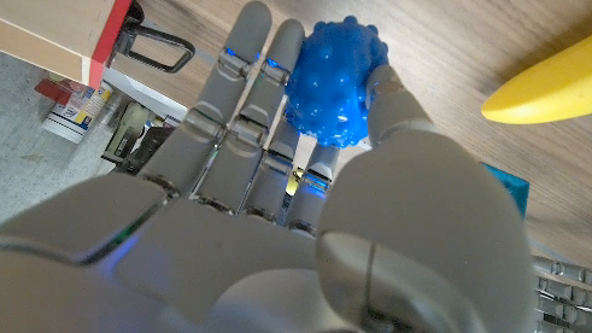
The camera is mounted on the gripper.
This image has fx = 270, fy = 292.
distance from point (338, 109) to the ball at (335, 83), in centimeters? 1
Can you tell how far the ball at (335, 83) is from the camera, in centimeters? 12
How much distance separates the camera from point (425, 93), in centimeters? 22
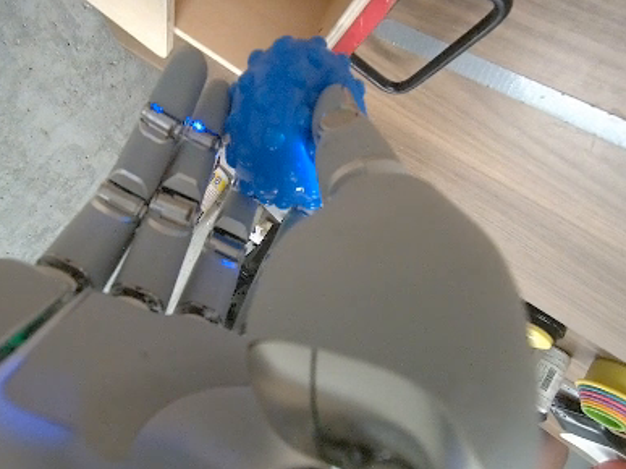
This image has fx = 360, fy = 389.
distance from point (550, 73) to the blue stress ball at (280, 118), in centimeters? 21
Can you tell how far point (550, 73) is from the camera, in centimeters? 25
How much distance separates the camera from point (529, 65), in centimeters? 25
